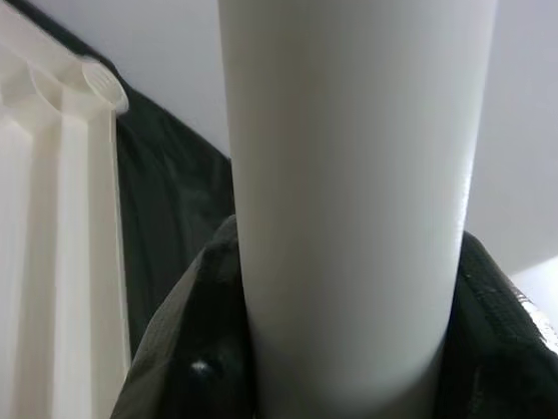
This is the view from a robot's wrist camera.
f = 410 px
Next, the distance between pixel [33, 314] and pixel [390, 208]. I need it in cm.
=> roughly 26.5 cm
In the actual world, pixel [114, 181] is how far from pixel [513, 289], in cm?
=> roughly 35.9 cm
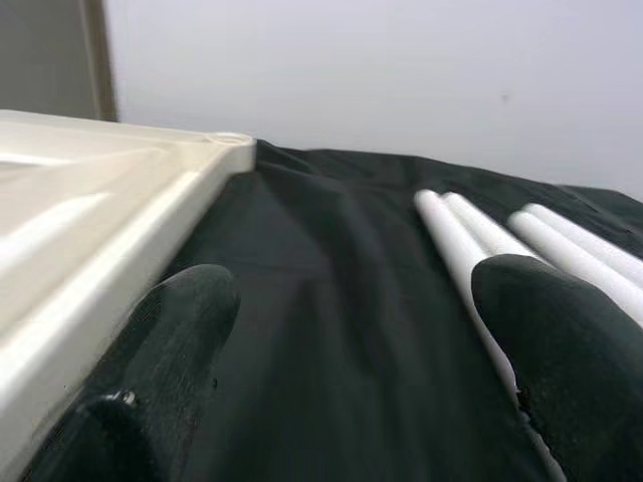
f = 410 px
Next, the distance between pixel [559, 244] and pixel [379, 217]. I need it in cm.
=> roughly 14.1 cm
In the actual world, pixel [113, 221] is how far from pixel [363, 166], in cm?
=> roughly 29.5 cm
